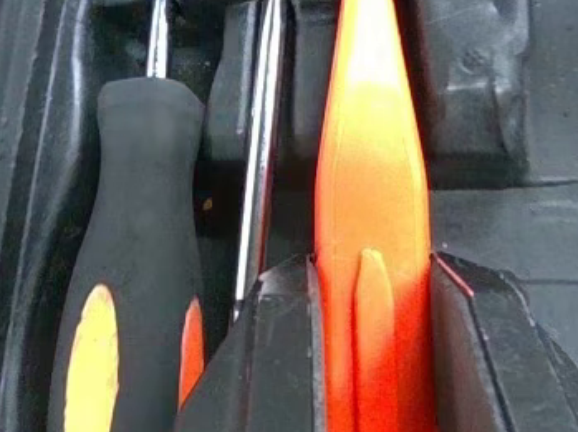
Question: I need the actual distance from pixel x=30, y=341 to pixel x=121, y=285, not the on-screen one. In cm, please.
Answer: around 1.6 centimetres

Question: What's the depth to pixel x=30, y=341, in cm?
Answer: around 9.8 centimetres

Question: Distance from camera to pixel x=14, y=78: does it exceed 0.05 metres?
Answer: yep

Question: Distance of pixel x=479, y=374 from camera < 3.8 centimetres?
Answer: nope

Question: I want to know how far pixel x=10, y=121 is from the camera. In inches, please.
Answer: around 4.2 inches

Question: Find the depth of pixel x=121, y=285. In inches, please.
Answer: around 3.9 inches

